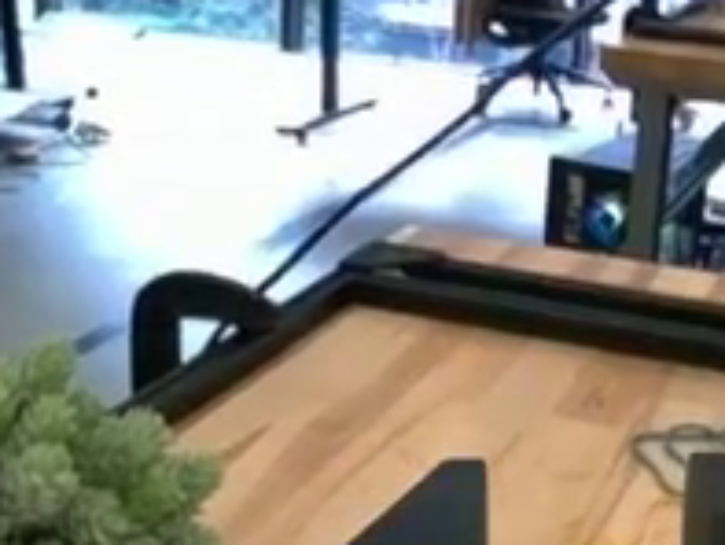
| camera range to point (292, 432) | 0.673m |
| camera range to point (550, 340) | 0.804m |
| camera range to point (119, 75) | 5.534m |
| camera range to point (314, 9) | 5.213m |
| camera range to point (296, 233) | 3.816m |
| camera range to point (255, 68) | 5.374m |
